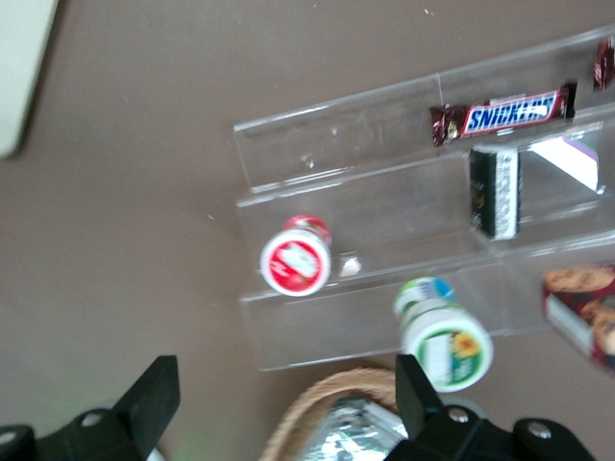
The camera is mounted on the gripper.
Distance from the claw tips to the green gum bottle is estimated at 133 mm.
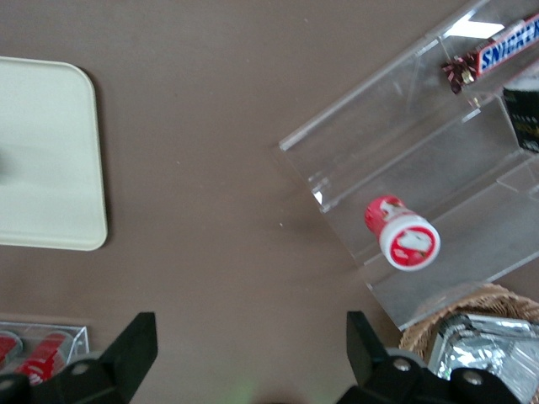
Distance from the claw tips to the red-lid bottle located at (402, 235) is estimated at 206 mm.
